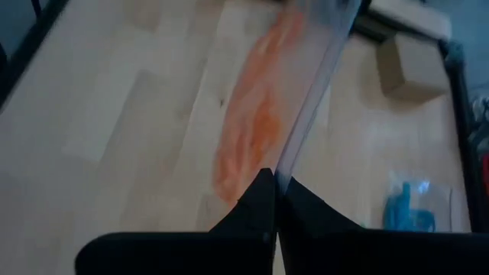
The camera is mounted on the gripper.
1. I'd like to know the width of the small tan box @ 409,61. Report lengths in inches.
4.9 inches.
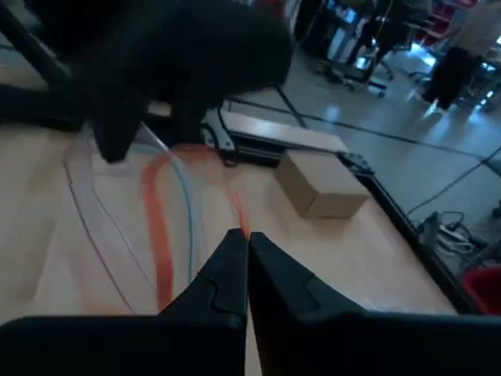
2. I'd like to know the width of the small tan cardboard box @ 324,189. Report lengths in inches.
5.6 inches.
